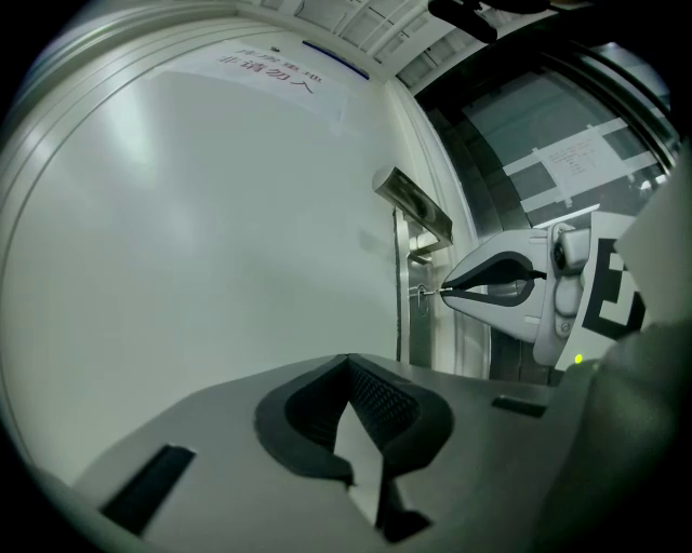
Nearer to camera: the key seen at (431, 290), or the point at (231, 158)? point at (231, 158)
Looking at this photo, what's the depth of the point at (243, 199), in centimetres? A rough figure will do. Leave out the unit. 11
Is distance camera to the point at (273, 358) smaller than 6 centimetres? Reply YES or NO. NO.
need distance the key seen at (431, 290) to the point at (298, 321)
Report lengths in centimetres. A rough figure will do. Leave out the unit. 18
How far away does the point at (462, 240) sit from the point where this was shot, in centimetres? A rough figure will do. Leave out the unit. 25
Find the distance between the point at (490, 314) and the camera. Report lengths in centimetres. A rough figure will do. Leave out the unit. 12
